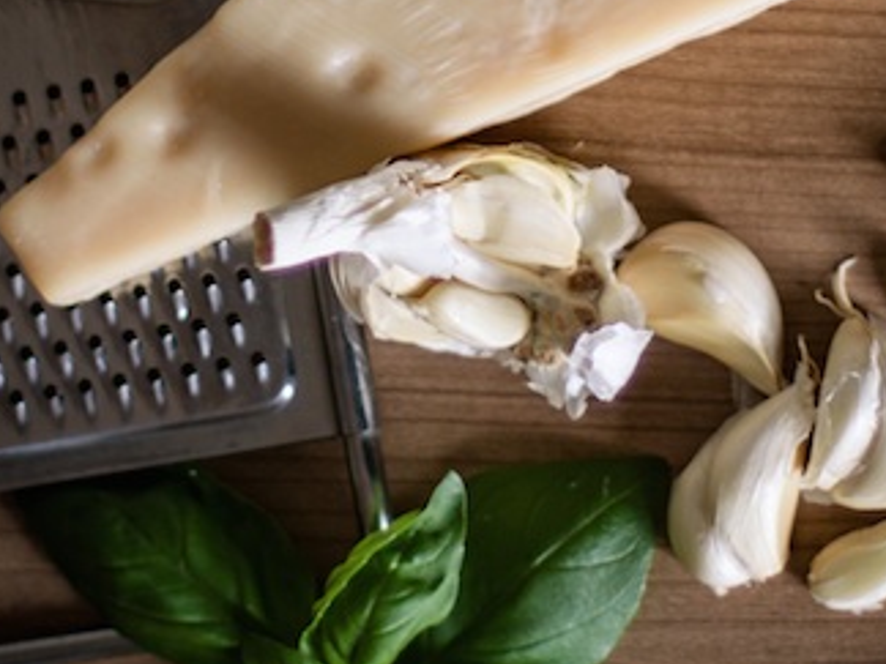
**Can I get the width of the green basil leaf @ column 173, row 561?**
0.029 m

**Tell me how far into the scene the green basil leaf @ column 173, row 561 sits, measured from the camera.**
0.425 m

